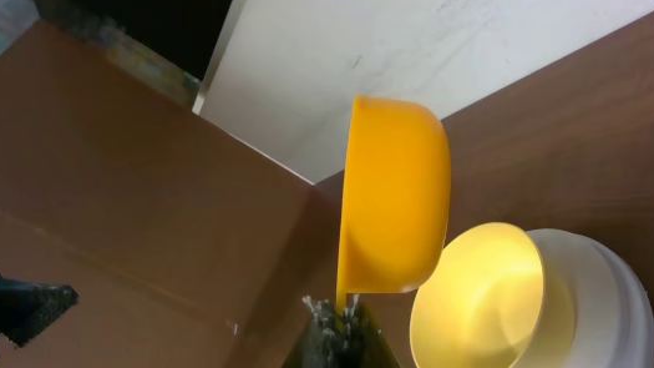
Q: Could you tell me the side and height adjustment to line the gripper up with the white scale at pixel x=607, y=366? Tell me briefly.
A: It needs 0.147 metres right and 0.124 metres down.
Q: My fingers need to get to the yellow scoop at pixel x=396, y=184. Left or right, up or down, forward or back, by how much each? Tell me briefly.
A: Move 0.013 metres right, 0.025 metres up and 0.023 metres forward.
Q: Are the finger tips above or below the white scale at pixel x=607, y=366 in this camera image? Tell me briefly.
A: In the camera image, the finger tips are above the white scale at pixel x=607, y=366.
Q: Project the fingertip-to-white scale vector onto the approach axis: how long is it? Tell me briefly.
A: About 0.091 metres.
